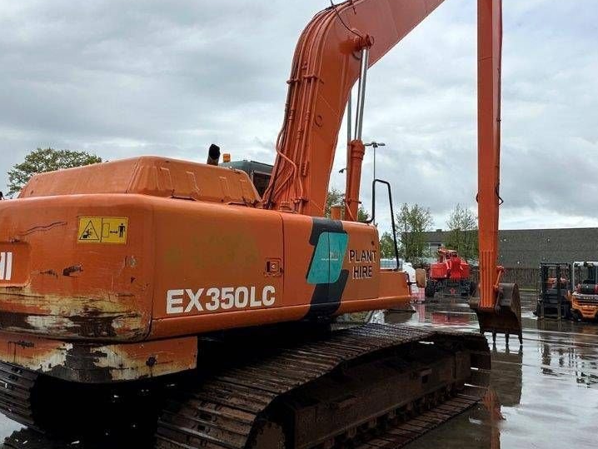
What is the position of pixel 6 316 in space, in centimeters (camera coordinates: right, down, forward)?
(-193, 61, 393)

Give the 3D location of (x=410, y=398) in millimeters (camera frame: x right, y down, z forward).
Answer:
(1127, 1762, 6014)

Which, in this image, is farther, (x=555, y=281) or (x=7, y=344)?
(x=555, y=281)

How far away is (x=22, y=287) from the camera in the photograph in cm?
383

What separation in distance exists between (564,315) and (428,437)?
1352 centimetres

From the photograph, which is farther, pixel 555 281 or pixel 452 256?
pixel 452 256

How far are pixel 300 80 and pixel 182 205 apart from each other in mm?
2376

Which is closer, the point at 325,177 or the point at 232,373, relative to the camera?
the point at 232,373

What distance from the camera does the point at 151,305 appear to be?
3.61 metres

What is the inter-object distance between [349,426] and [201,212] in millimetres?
2343

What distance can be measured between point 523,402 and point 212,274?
4839mm

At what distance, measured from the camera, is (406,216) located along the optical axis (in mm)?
40060

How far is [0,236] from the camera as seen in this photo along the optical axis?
4082 mm

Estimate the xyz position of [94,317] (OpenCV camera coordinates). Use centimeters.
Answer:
(-122, 55, 354)

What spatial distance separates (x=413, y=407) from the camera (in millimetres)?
6144

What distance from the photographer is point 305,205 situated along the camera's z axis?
5.43 m

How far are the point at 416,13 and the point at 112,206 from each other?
17.7 feet

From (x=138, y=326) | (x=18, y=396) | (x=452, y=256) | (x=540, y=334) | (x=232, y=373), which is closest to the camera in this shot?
(x=138, y=326)

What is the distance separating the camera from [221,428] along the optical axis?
3764 millimetres

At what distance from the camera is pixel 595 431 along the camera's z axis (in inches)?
232

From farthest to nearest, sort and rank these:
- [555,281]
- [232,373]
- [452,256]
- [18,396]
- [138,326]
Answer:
[452,256]
[555,281]
[18,396]
[232,373]
[138,326]

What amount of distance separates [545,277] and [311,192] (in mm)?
14418

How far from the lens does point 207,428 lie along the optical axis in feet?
12.6
